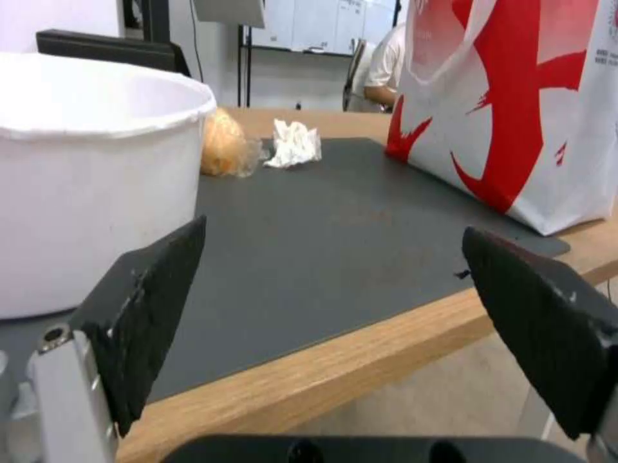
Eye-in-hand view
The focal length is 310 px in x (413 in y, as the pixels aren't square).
what depth is pixel (x=206, y=176) at
15.3 inches.

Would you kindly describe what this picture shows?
The picture shows a wooden-edged table with a dark mat, holding a white container, a red-and-white bag, a crumpled white tissue and a tan item in clear plastic, with dark gripper fingers in the foreground and a person partly visible in the background.

pixel (x=600, y=319) further from lens than the crumpled tissue at (x=294, y=143)
True or false?
False.

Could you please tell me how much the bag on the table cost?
I'm sorry, but I can't tell the bag's price from this photo.

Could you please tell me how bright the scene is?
Bright and well lit.

Let me check the distance from pixel (x=241, y=36) to pixel (x=180, y=39).
20.4 inches.

